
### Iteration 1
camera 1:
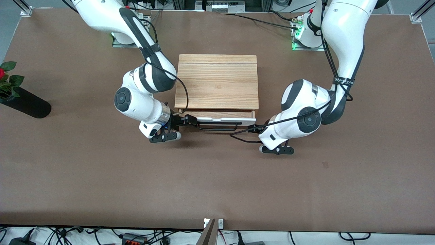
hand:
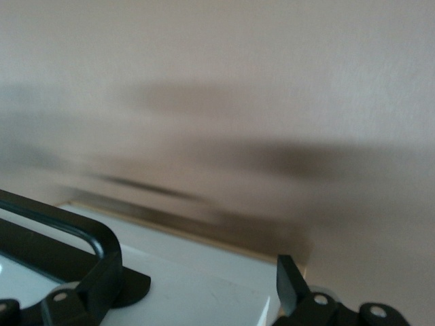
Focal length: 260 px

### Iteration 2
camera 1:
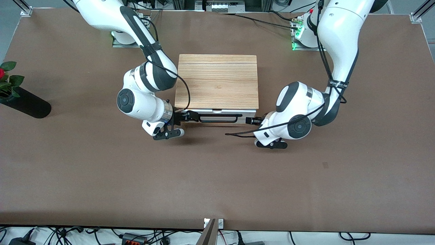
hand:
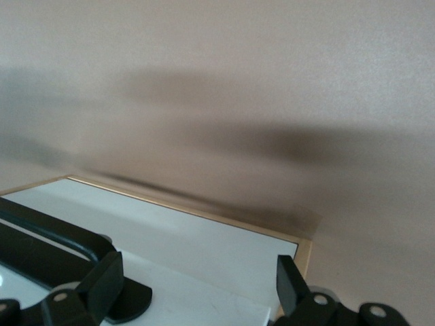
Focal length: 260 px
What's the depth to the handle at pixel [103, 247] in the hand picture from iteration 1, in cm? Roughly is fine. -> Maybe 15 cm.
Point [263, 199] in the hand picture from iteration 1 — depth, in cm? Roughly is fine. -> I'd estimate 26 cm.
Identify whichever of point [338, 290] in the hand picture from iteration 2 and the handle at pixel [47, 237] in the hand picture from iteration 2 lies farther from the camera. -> I think point [338, 290] in the hand picture from iteration 2.
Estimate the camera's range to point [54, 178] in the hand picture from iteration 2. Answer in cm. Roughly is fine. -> Looks like 36 cm.
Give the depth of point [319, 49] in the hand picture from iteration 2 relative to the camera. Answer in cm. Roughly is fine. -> It's about 21 cm away.
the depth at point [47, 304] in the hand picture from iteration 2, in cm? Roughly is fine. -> Roughly 10 cm from the viewpoint.
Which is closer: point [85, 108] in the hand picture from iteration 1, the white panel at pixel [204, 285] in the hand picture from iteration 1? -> The closer one is the white panel at pixel [204, 285] in the hand picture from iteration 1.
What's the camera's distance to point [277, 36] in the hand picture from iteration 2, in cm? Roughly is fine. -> 23 cm from the camera.
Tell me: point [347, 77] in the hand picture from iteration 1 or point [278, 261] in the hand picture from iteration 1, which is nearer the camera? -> Point [278, 261] in the hand picture from iteration 1 sits closer.
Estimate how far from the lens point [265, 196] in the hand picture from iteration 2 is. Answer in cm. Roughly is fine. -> Estimated at 26 cm.
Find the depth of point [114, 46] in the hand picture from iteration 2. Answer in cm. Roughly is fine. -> I'd say 30 cm.
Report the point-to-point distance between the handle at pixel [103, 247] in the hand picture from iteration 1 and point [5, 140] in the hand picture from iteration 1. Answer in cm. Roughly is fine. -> ~42 cm
